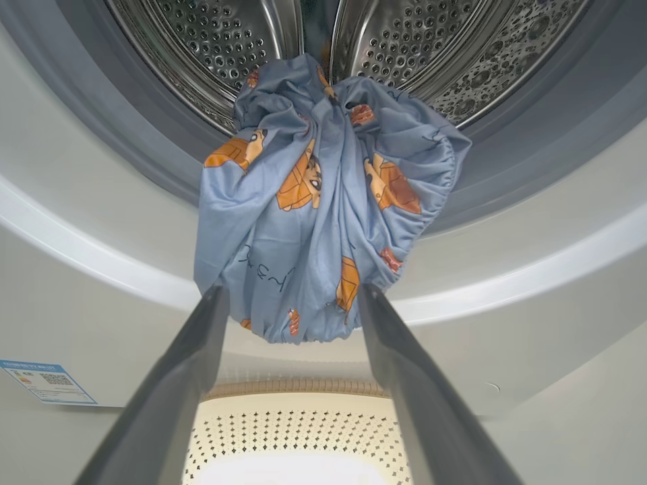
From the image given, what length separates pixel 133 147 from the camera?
0.585ft

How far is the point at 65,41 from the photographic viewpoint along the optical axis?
14.3 cm

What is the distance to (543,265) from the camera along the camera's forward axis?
0.856 ft

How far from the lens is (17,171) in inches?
6.72

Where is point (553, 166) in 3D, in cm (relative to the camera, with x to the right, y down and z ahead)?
(13.7, -4.6, 21.3)

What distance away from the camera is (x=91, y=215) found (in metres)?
0.198

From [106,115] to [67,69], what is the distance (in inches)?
1.01

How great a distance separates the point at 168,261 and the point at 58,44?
138 millimetres

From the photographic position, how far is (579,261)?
0.846 feet

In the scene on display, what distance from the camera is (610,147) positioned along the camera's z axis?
0.665 ft

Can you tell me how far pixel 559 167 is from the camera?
212mm

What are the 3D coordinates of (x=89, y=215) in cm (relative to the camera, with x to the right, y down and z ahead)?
(-14.9, -1.8, 19.7)
